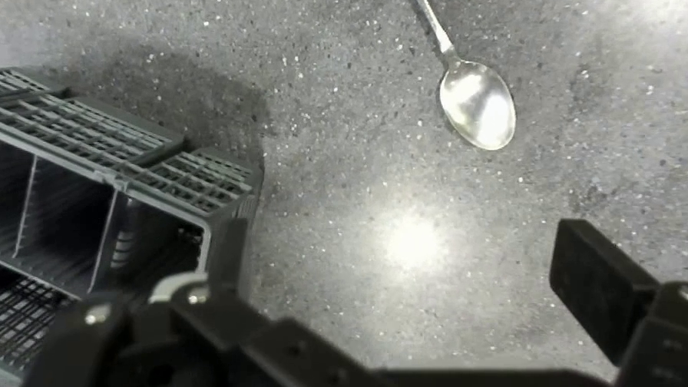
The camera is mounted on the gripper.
Prompt: Kindly provide the distance between the surface at column 10, row 126 and the surface at column 314, row 218.
A) 13.0in
B) 7.9in
Response: B

Prompt: What distance is the oval-bowled silver spoon at pixel column 472, row 90 from the camera at?
A) 14.3in
B) 7.3in
Response: A

Prompt: distance the surface at column 504, row 304 and the oval-bowled silver spoon at pixel column 472, row 90
A) 3.0in
B) 21.5in
C) 5.8in
D) 11.2in
Response: C

Prompt: What's the camera's distance to the surface at column 244, row 36?
A) 6.8in
B) 4.7in
C) 10.0in
D) 14.7in
Response: D

Prompt: So how far away from us is the surface at column 262, row 27 in this picture?
A) 6.8in
B) 67.3in
C) 31.3in
D) 14.6in
Response: D

Prompt: The surface at column 314, row 218 or the surface at column 85, row 168, which one's closer?
A) the surface at column 314, row 218
B) the surface at column 85, row 168
Response: B

Prompt: What distance separates the surface at column 10, row 126 from the camera?
A) 42.1in
B) 27.5in
C) 11.7in
D) 17.9in
Response: C

Prompt: Tell me the distance from the camera to the surface at column 649, row 107.
A) 9.4in
B) 13.9in
Response: B

